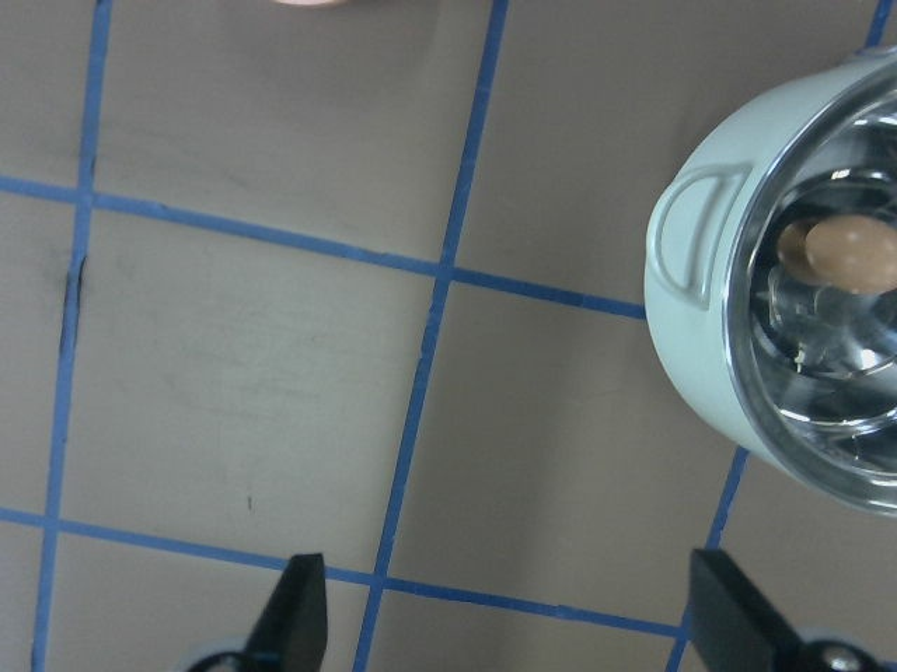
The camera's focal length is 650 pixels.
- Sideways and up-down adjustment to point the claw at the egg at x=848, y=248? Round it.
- Right: 21 cm, then up: 9 cm
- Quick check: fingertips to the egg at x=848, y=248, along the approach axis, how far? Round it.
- Roughly 22 cm
